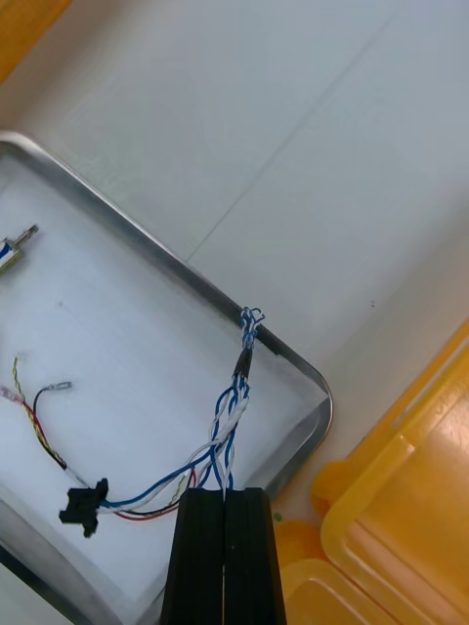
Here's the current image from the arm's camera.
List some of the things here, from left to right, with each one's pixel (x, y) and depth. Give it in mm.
1. metal tray: [274, 474]; 282 mm
2. yellow plastic bin: [315, 593]; 307 mm
3. yellow plastic bin: [337, 477]; 294 mm
4. yellow plastic bin: [400, 531]; 310 mm

